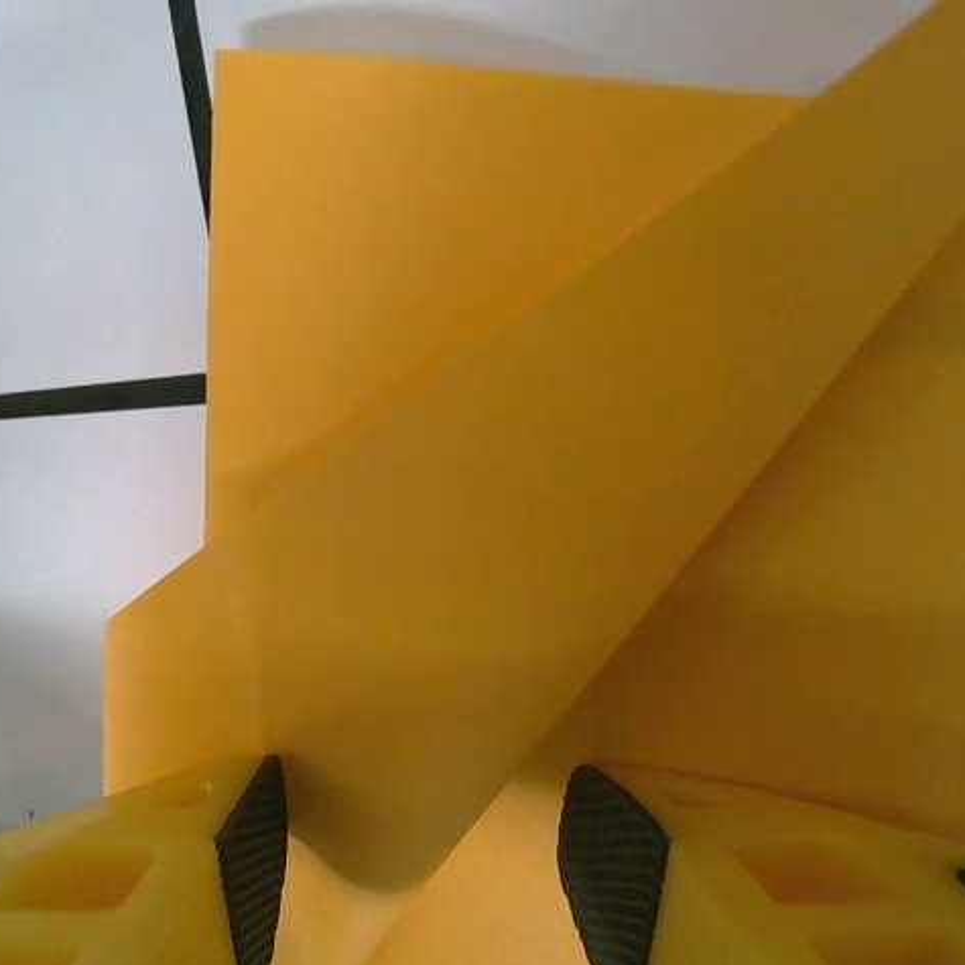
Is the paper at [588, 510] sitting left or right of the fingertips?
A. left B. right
B
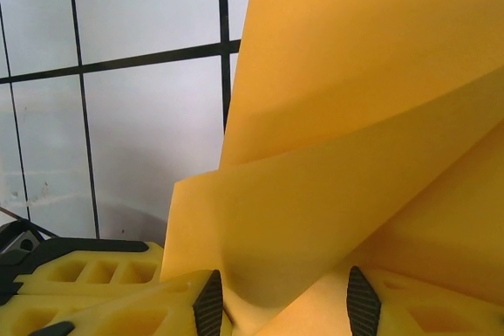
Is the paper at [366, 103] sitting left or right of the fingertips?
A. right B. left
A
